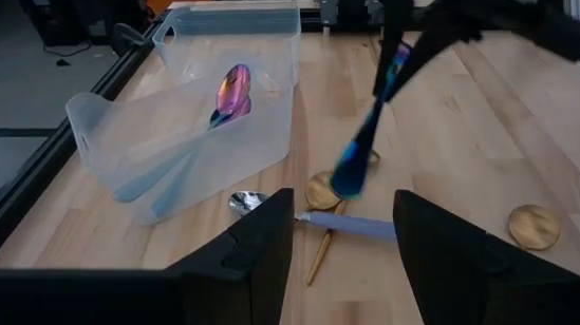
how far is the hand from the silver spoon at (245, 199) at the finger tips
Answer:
228 millimeters
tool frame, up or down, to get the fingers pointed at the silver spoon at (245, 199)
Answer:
down
